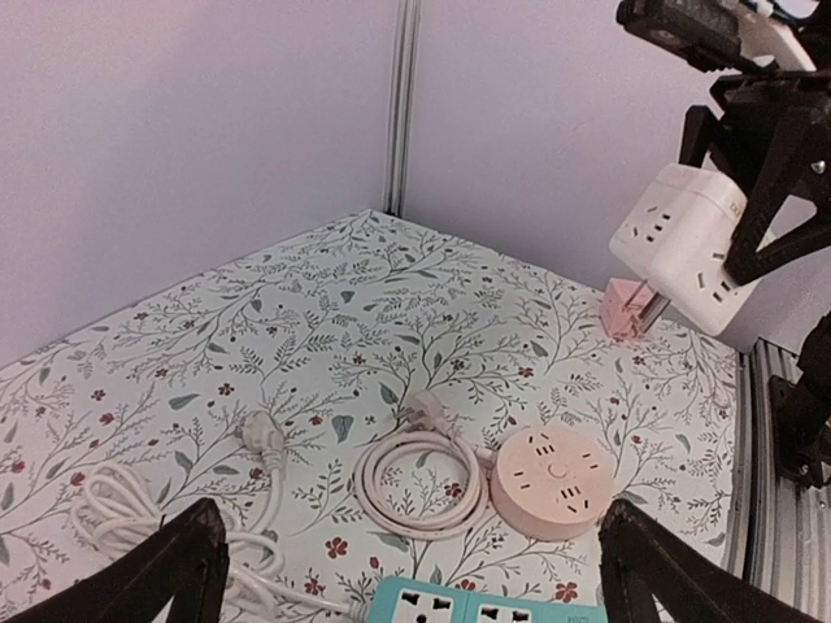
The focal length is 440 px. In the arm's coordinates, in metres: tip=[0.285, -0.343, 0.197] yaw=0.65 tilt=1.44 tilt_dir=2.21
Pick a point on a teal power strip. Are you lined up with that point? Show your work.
Teal power strip: at (403, 600)
Where the gripper would land if it went straight down: below the picture
Error right in the picture ≈ 0.012 m
Error up in the picture ≈ 0.045 m
Picture right, in the arm's axes = (cos(yaw), sin(yaw)) = (cos(0.65), sin(0.65)) = (0.796, 0.605)
Picture up, in the arm's axes = (-sin(yaw), cos(yaw)) = (-0.605, 0.796)
Move = error right × picture right + error up × picture up = 0.012 × (0.796, 0.605) + 0.045 × (-0.605, 0.796) = (-0.018, 0.043) m
New position = tip + move = (0.285, -0.343) + (-0.018, 0.043) = (0.267, -0.300) m
Distance to move = √((-0.018)² + 0.043²) = 0.047 m
Lined up (within 0.02 m)? 0.047 ≥ 0.02, so no
